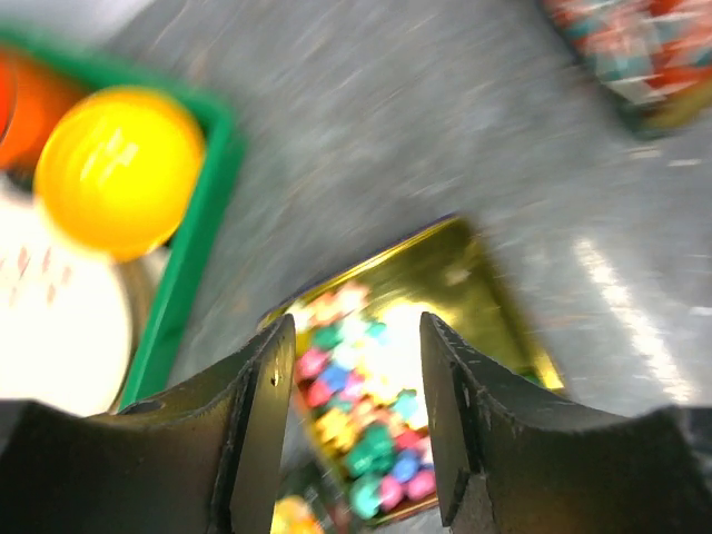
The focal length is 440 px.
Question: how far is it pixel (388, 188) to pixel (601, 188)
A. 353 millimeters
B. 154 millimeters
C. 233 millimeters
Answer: B. 154 millimeters

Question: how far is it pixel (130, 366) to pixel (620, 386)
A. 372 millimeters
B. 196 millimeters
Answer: A. 372 millimeters

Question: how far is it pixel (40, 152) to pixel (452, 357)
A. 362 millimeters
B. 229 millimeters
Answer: A. 362 millimeters

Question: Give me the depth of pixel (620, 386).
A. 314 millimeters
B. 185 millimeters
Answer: A. 314 millimeters

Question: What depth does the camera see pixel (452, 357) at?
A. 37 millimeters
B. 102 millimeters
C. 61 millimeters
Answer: B. 102 millimeters

